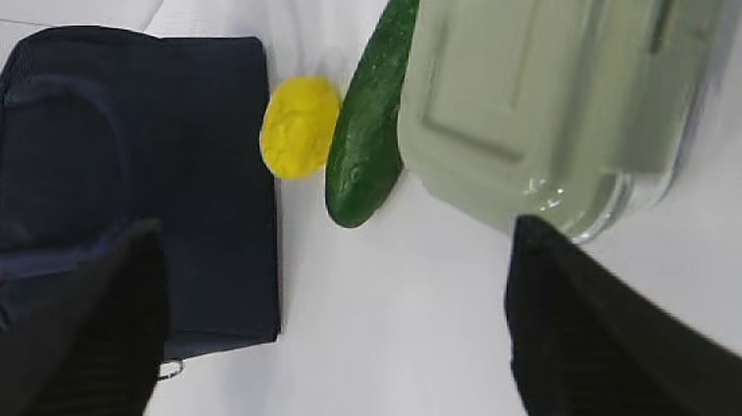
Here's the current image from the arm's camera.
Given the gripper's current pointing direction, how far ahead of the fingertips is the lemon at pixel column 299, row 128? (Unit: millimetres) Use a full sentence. The forward distance from the fingertips along the tool axis to the lemon at pixel column 299, row 128 is 263mm.
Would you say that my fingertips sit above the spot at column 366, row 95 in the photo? No.
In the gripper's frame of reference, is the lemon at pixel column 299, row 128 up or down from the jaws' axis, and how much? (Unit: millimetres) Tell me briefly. You'd move 95mm down.
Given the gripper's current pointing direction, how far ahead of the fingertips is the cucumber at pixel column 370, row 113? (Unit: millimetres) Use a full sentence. The forward distance from the fingertips along the tool axis to the cucumber at pixel column 370, row 113 is 194mm.
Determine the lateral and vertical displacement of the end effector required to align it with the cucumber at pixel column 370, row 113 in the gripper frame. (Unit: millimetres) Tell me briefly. It's 22mm right and 55mm down.
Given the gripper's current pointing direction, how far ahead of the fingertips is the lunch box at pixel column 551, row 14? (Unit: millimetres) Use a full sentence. The forward distance from the fingertips along the tool axis to the lunch box at pixel column 551, row 14 is 90mm.
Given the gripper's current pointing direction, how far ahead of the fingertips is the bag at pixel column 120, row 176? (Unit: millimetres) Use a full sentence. The forward distance from the fingertips along the tool axis to the bag at pixel column 120, row 176 is 247mm.
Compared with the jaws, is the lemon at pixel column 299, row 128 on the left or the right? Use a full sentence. The side of the gripper that the lemon at pixel column 299, row 128 is on is the left.
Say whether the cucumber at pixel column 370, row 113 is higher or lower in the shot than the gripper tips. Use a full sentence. The cucumber at pixel column 370, row 113 is higher in the shot.
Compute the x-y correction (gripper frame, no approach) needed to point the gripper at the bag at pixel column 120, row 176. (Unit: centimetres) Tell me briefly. Move 12cm left and 12cm down.
